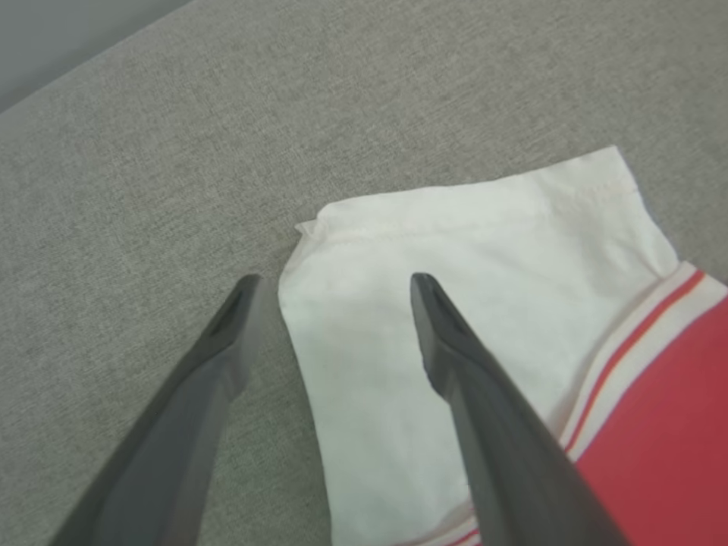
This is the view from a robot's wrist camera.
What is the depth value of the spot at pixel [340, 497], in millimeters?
127
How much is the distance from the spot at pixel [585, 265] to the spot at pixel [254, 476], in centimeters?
13.9
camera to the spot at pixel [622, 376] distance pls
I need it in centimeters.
13.8
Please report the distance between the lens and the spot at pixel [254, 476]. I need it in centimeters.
12.6
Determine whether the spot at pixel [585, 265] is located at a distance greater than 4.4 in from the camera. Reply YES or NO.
YES
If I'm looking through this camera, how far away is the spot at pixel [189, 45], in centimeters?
14.9
